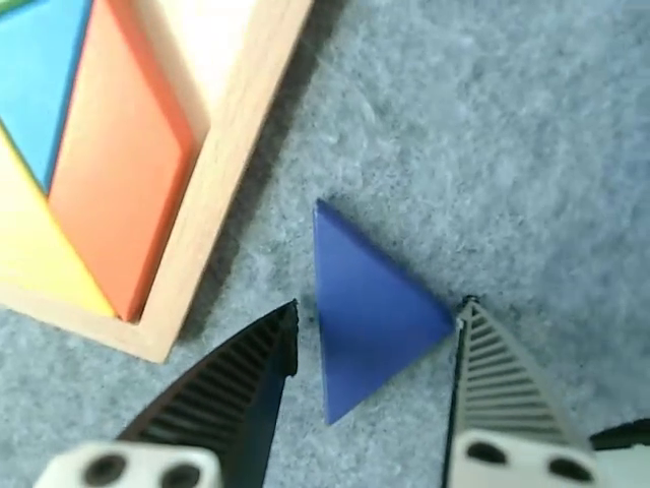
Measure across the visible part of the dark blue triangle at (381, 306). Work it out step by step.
Physical size ≈ 3.3 cm
Opposite edges: (318, 312), (443, 302)
Apparent size = √((443 - 318)² + (312 - 302)²) = 125 px
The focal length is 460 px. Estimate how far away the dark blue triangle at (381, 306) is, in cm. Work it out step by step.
Distance = focal length · physical size / apparent size = 460 · 3.3 / 125 = 12.1 cm
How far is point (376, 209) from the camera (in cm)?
11.2
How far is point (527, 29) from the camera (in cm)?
9.5
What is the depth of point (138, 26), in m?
0.10
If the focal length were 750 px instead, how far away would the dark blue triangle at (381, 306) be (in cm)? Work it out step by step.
Distance = focal length · physical size / apparent size = 750 · 3.3 / 125 = 19.8 cm
